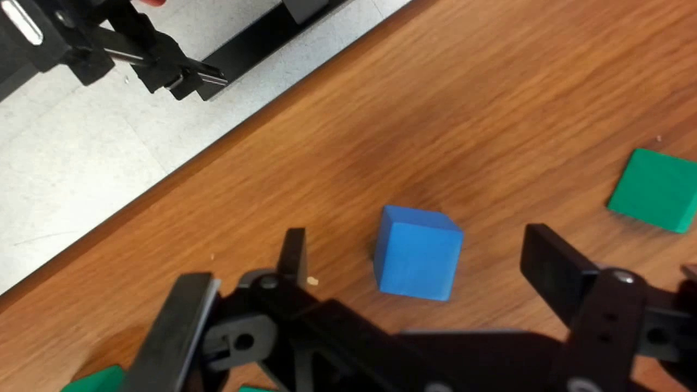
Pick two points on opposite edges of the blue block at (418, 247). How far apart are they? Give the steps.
Real span ≈ 3.7 cm
Endpoints: (410, 295), (425, 211)
Span in the image = √((425 − 410)² + (295 − 211)²) = 85 px
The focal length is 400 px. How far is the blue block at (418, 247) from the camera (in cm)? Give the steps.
Depth = focal length × real span ÷ span in the image = 400 × 3.7 ÷ 85 = 17.4 cm
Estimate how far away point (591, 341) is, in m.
0.09
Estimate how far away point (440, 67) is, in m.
0.17
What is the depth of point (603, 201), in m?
0.18
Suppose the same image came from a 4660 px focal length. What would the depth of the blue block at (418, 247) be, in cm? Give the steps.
Depth = focal length × real span ÷ span in the image = 4660 × 3.7 ÷ 85 = 202.8 cm
